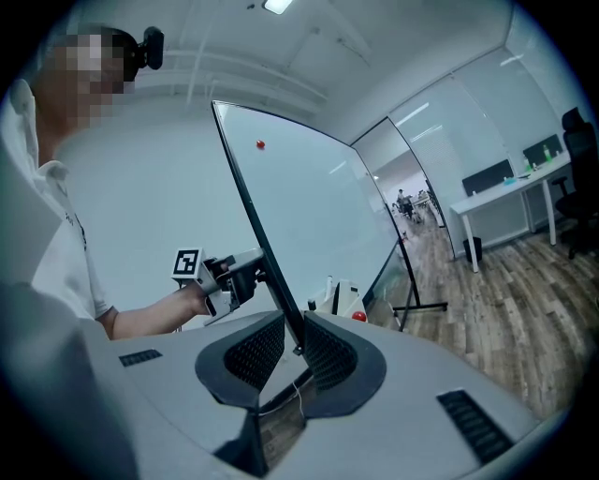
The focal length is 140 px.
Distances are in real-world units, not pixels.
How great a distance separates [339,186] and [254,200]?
478mm

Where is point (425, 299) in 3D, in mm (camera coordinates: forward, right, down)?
(1253, 1487, 699)

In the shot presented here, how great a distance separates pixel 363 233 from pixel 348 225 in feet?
0.425

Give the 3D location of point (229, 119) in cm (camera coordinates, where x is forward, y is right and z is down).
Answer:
(37.8, -24.3, -42.4)

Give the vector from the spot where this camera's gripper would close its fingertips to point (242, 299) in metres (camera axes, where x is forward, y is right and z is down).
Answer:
(0.185, -0.119, 0.081)

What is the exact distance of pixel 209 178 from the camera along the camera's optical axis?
1020 millimetres

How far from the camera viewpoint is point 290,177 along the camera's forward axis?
46.6 cm

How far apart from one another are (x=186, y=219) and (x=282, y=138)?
0.856 meters

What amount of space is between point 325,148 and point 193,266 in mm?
840

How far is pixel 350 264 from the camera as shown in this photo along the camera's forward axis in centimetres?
52.0

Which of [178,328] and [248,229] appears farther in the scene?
[248,229]

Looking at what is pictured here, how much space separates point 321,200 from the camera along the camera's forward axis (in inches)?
20.98

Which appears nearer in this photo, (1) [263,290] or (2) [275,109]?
(1) [263,290]

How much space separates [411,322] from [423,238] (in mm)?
1817

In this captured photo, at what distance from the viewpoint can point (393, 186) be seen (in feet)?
6.617

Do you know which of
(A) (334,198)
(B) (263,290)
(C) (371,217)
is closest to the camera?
(A) (334,198)

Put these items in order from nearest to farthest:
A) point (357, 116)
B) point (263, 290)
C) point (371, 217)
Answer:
point (371, 217)
point (263, 290)
point (357, 116)

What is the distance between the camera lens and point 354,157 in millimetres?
1029

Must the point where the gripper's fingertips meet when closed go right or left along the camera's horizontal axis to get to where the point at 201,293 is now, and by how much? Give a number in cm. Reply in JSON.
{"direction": "left", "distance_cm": 18.0}

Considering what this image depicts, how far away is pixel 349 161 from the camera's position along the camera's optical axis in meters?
0.901

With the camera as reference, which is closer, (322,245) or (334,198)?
(322,245)

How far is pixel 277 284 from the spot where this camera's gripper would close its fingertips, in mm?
216

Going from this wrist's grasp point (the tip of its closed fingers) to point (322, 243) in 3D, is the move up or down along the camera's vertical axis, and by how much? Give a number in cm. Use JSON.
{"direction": "up", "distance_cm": 4.2}

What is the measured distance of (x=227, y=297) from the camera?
24.3cm

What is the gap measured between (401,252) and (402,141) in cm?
171.8

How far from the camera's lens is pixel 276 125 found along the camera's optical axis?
20.58 inches

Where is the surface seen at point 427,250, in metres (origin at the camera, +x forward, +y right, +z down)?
(2.030, 2.325, 0.196)
